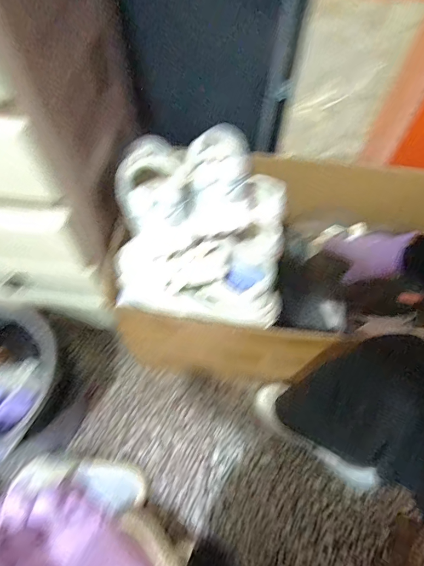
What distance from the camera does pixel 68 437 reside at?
690mm

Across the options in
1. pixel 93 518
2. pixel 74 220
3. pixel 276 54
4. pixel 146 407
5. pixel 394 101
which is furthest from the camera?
pixel 146 407

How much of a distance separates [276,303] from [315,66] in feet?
1.264

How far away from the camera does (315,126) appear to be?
2.118 feet

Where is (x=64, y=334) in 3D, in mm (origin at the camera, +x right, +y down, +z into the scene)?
(-324, 113, 761)

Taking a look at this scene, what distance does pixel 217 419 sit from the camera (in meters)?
0.723

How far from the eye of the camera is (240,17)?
515mm

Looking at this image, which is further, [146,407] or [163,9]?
[146,407]

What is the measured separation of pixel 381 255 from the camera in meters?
0.516

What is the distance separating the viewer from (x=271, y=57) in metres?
0.554

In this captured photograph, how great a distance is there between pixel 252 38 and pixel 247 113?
119 mm

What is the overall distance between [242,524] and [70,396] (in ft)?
1.367

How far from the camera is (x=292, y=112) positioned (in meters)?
0.627

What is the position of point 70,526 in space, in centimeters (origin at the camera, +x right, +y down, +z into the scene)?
(-9.0, 15.5, 21.9)

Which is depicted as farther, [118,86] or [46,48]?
[118,86]

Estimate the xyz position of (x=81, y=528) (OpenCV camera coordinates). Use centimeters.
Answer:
(-8.3, 15.6, 21.9)

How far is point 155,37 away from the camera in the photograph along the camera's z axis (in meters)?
0.550

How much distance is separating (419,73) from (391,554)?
32.68 inches

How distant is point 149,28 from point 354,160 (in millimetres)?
442

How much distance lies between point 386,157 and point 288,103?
0.235 m

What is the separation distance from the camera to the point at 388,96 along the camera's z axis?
23.48 inches

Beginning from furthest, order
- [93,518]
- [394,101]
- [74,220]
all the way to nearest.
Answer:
[394,101], [74,220], [93,518]

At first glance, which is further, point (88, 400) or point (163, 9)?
point (88, 400)
